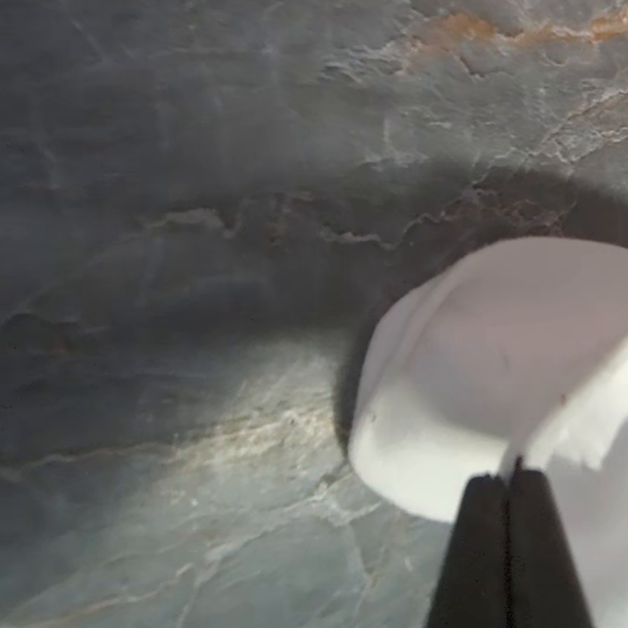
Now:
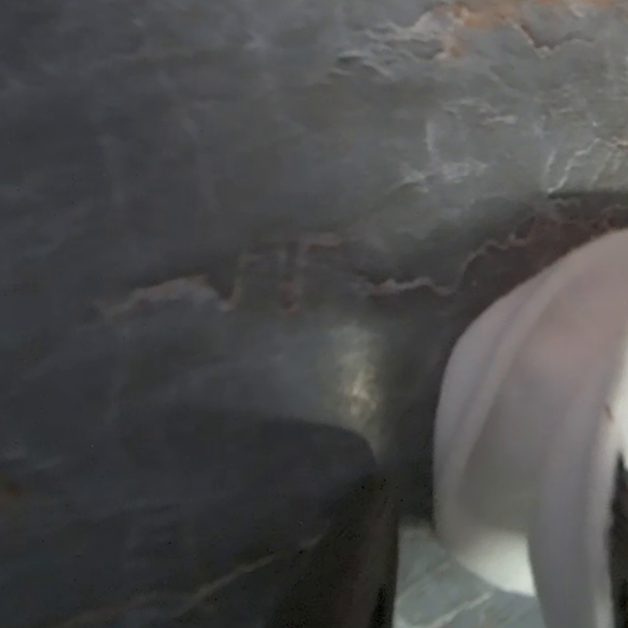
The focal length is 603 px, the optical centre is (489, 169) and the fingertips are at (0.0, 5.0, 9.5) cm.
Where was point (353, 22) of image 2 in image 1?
[338, 43]
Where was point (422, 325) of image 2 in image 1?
[369, 269]
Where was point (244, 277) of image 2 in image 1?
[244, 215]
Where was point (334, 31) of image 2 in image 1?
[324, 47]
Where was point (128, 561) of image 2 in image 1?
[139, 414]
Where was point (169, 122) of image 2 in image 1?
[204, 98]
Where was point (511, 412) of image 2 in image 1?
[417, 371]
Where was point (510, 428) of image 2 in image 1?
[414, 384]
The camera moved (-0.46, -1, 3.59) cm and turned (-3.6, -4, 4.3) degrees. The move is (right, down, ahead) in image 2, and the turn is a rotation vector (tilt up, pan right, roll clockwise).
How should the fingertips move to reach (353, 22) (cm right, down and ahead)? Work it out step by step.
Match in image 1: (338, 43)
Lens distortion: small, but non-square pixels can throw off triangulation
Depth by eye ≈ 8.7 cm
Right of the camera = (x - centre x) × depth / focal length = (353 - 489) × 8.7 / 603 = -2.0 cm
Down from the camera = (y - centre y) × depth / focal length = (22 - 169) × 8.7 / 603 = -2.1 cm
From the fingertips = (right, down, depth) - fingertips = (-2.0, -2.1, 8.7) - (0.0, 5.0, 9.5) = (-2.0, -7.1, -0.8) cm
Would closing now pinch that exact spot? no
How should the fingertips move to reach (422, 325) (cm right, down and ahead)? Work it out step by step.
Match in image 1: (369, 269)
Lens distortion: small
With the camera's turn undone = (369, 269) rotated by (3.6, 4, -4.3) degrees = (419, 237)
Shift in y = 237 - 325 = -88 px
Pixels from centre = 237 - 169 = 68 px
Depth = (focal length × move down - pixels from centre × move ahead) / shift = (603 × (-1) - 68 × 3.59) / (-88) = (-603 - 244.12) / (-88) = -847.12 / (-88) = 9.6 cm
Right of the camera ≈ -1.1 cm
Down from the camera ≈ 2.3 cm
From the fingertips = (right, down, depth) - fingertips = (-1.1, 2.3, 9.6) - (0.0, 5.0, 9.5) = (-1.1, -2.7, 0.1) cm
Would closing now pinch that exact spot? no
